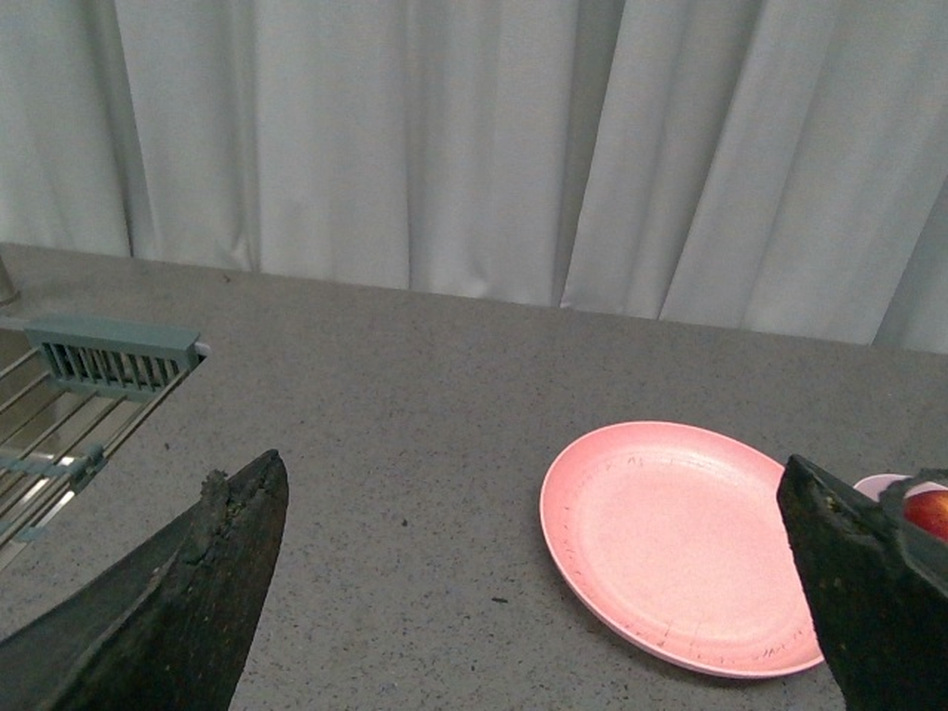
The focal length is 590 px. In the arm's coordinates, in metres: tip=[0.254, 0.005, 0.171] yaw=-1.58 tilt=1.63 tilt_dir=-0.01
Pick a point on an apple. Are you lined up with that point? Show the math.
Apple: at (929, 510)
Going straight down, the gripper lands: below the picture
Offset right in the picture ≈ 0.313 m
Offset up in the picture ≈ 0.237 m
Picture right, in the arm's axes = (cos(yaw), sin(yaw)) = (cos(-1.58), sin(-1.58)) = (-0.009, -1.000)
Picture up, in the arm's axes = (-sin(yaw), cos(yaw)) = (1.000, -0.009)
Move = offset right × picture right + offset up × picture up = 0.313 × (-0.009, -1.000) + 0.237 × (1.000, -0.009) = (0.234, -0.315) m
New position = tip + move = (0.254, 0.005) + (0.234, -0.315) = (0.488, -0.310) m
Length of the move = √(0.234² + (-0.315)²) = 0.392 m
Lined up (within 0.02 m)? 0.392 ≥ 0.02, so no
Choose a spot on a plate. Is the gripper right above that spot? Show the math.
Plate: at (674, 539)
Going straight down, the gripper lands: below the picture
Offset right in the picture ≈ 0.150 m
Offset up in the picture ≈ 0.259 m
Picture right, in the arm's axes = (cos(yaw), sin(yaw)) = (cos(-1.58), sin(-1.58)) = (-0.009, -1.000)
Picture up, in the arm's axes = (-sin(yaw), cos(yaw)) = (1.000, -0.009)
Move = offset right × picture right + offset up × picture up = 0.150 × (-0.009, -1.000) + 0.259 × (1.000, -0.009) = (0.258, -0.152) m
New position = tip + move = (0.254, 0.005) + (0.258, -0.152) = (0.512, -0.147) m
Length of the move = √(0.258² + (-0.152)²) = 0.299 m
Lined up (within 0.02 m)? 0.299 ≥ 0.02, so no
